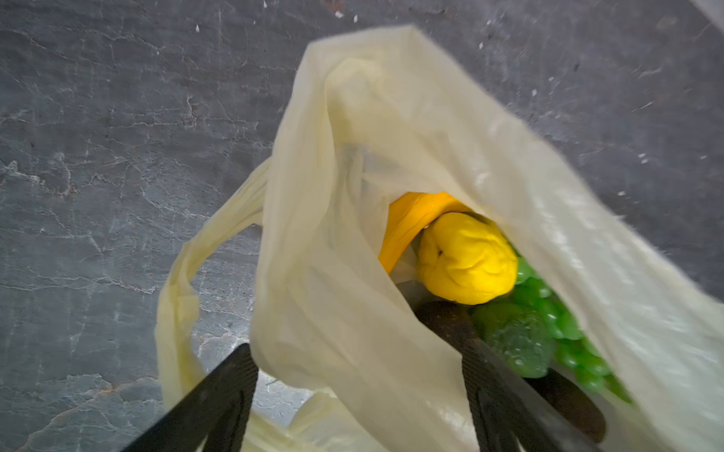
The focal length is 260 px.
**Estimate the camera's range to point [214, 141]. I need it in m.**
0.191

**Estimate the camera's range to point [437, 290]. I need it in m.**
0.191

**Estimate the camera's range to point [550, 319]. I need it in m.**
0.197

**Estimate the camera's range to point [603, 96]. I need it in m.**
0.283

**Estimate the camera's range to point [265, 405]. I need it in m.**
0.205

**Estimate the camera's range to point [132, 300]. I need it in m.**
0.182

